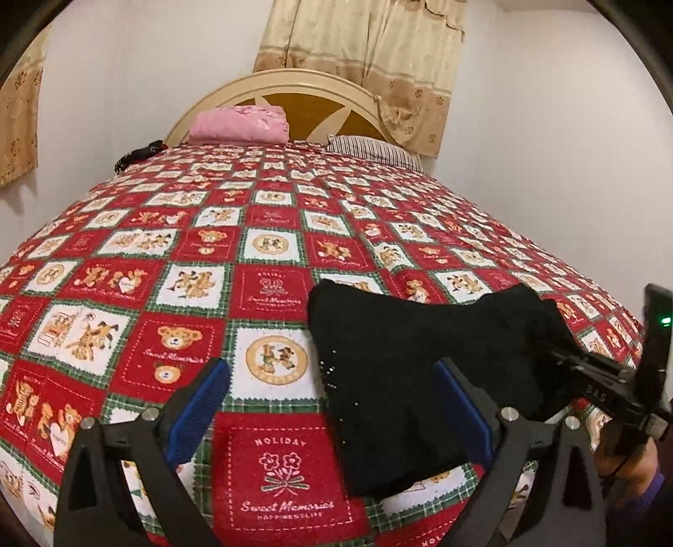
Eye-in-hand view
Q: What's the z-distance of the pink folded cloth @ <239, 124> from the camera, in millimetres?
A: That's 1161 millimetres.
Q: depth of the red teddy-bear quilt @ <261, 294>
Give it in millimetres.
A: Roughly 274 millimetres.
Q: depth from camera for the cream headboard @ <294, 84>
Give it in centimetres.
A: About 136.2 centimetres.
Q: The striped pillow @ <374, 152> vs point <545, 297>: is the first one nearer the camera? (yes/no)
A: No.
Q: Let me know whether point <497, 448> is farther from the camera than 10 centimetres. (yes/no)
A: No.
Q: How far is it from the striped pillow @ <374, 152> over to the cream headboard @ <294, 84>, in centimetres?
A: My estimate is 75.8 centimetres.
